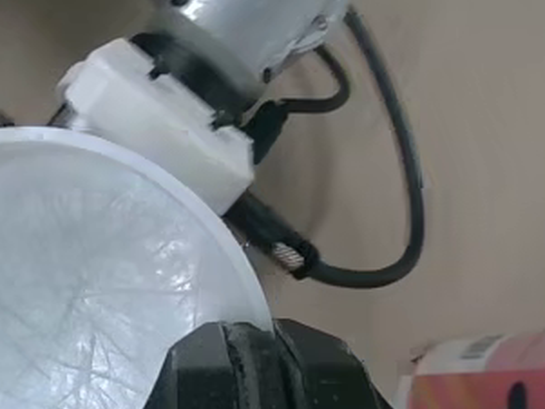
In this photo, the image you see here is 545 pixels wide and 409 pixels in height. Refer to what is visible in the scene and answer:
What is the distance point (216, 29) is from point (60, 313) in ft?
0.451

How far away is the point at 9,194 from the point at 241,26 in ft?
0.458

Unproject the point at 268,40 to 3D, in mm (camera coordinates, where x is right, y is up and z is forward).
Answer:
(-2, 52, 233)

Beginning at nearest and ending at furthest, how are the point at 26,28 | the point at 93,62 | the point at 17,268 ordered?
1. the point at 17,268
2. the point at 93,62
3. the point at 26,28

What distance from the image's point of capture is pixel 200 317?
0.339 ft

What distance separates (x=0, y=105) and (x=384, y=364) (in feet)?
0.650

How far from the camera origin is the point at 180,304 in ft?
0.341

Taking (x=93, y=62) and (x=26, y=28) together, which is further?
(x=26, y=28)

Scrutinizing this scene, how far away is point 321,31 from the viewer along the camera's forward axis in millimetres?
248

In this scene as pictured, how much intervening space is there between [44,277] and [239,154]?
0.103m

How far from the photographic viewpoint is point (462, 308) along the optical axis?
347 millimetres

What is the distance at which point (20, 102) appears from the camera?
27.3 centimetres

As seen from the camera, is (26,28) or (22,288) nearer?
(22,288)

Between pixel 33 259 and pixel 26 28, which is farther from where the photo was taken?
pixel 26 28

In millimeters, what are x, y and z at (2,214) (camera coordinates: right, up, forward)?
(-40, -1, 101)

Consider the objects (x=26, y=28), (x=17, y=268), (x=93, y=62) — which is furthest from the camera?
(x=26, y=28)

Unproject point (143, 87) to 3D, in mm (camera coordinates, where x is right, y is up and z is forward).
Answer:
(-34, 30, 186)

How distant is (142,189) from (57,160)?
0.013 metres

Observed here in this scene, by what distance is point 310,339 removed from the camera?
8.2cm

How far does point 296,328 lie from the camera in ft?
0.279

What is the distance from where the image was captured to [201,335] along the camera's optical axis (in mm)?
83

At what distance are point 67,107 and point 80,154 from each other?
0.095 m

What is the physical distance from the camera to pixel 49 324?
0.340 feet
